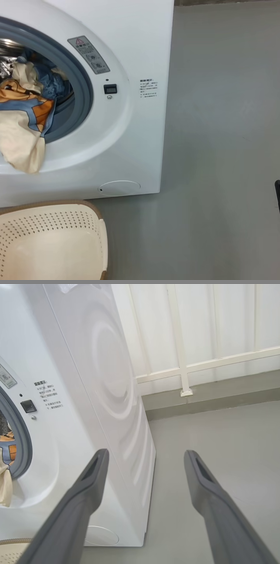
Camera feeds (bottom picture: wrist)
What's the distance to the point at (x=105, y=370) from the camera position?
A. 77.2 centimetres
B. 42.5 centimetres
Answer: B. 42.5 centimetres
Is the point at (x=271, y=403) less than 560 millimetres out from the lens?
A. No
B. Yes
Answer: A. No
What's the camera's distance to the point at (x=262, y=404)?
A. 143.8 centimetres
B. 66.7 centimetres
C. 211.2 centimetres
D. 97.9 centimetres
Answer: D. 97.9 centimetres
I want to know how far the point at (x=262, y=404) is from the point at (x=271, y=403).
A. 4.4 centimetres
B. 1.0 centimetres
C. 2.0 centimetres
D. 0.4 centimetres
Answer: A. 4.4 centimetres
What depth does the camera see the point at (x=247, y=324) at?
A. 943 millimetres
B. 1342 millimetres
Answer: A. 943 millimetres
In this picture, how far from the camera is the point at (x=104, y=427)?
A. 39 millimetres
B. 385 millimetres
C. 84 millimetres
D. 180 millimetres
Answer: B. 385 millimetres
